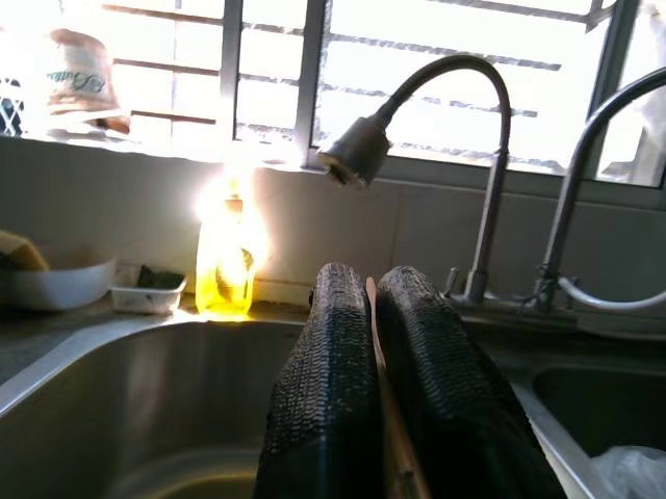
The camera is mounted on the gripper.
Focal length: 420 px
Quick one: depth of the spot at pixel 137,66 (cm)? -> 66.1 centimeters
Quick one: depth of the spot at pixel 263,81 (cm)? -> 64.5 centimeters
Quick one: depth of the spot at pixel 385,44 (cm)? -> 66.5 centimeters
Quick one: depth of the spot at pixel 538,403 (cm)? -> 42.7 centimeters
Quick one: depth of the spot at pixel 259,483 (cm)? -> 5.6 centimeters
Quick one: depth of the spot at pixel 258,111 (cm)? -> 65.1 centimeters
